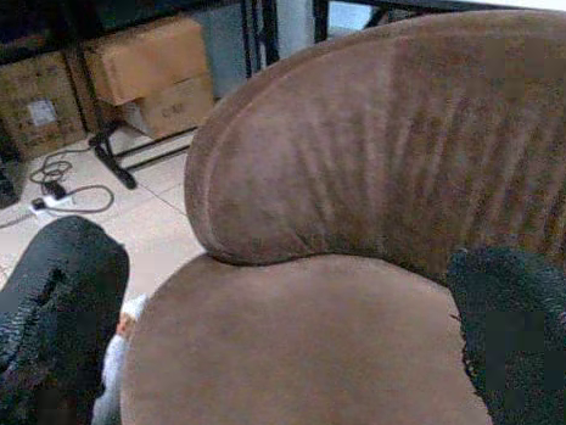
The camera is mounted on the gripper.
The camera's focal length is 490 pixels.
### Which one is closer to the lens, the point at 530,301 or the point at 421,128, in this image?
I'd say the point at 530,301.

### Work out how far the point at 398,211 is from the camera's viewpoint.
Somewhere near 76.1 centimetres.

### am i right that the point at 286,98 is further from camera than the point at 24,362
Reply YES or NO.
YES.

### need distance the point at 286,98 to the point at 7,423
It comes to 72.1 centimetres.

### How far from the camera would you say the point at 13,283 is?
Roughly 7.3 centimetres.

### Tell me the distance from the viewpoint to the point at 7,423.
Estimated at 6.3 centimetres.

